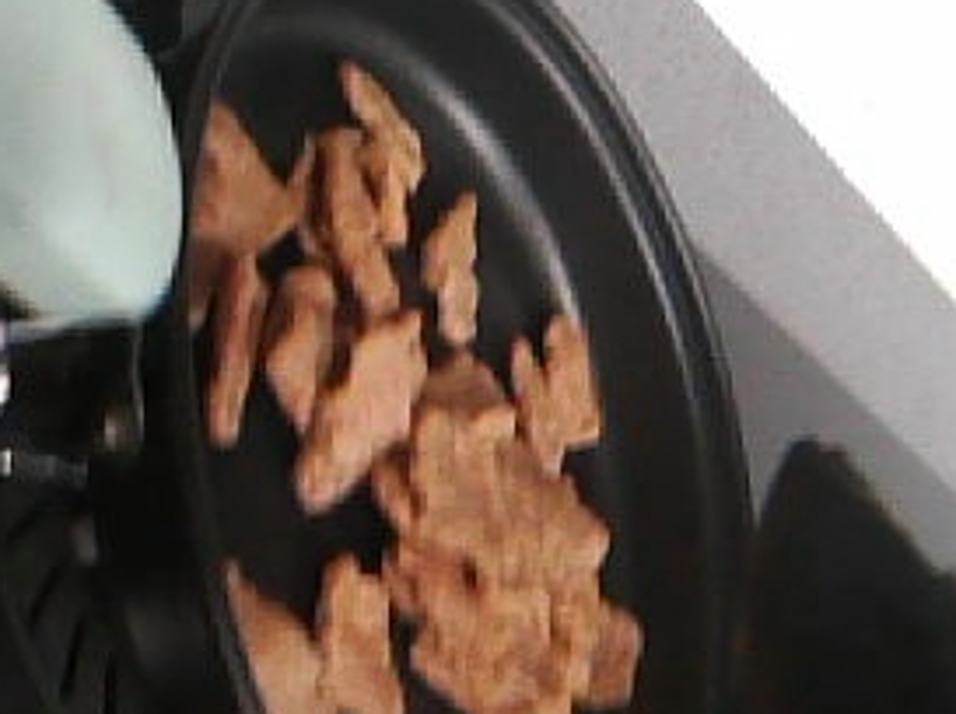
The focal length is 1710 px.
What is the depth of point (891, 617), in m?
0.097
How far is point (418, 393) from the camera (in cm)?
26.6
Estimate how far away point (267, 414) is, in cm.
24.5
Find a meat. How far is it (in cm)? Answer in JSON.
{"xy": [449, 246], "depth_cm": 29.7}
